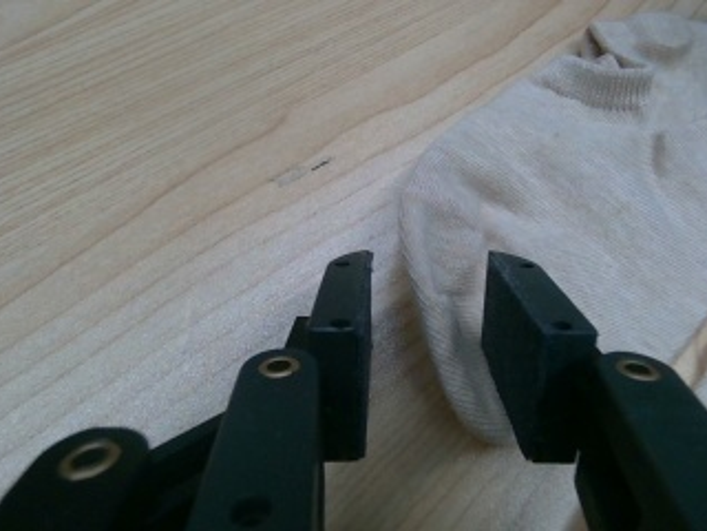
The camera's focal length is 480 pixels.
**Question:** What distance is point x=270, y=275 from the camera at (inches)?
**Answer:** ~5 inches

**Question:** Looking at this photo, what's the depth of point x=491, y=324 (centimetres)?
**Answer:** ~9 centimetres

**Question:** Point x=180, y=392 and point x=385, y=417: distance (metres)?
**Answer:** ~0.04 metres

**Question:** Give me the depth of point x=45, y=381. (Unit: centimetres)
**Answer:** ~11 centimetres

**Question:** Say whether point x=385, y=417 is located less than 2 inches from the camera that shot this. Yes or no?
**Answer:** no

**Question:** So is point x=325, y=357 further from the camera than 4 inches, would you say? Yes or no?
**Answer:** no

